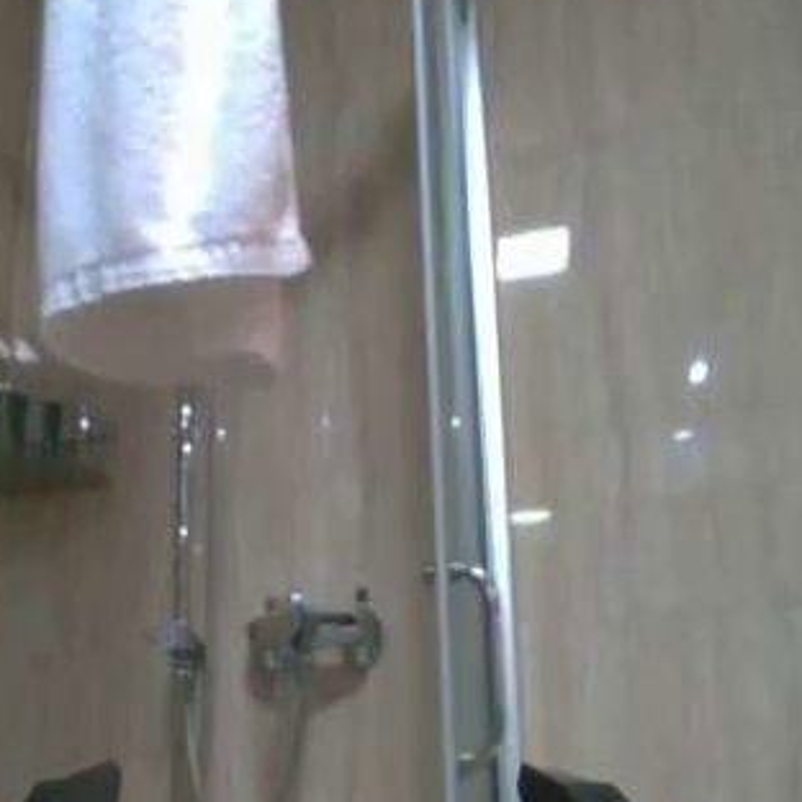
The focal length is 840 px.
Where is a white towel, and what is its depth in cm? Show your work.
Pixel: (170, 242)
Edges: (39, 132), (289, 132)
Size in pixels = 289 - 39 = 250 px
True size ≈ 15.8 cm
Depth = focal length * true size / size in pixels = 840 * 15.8 / 250 = 53.1 cm
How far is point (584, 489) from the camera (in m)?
1.21
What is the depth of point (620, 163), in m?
1.30
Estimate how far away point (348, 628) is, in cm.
128.3
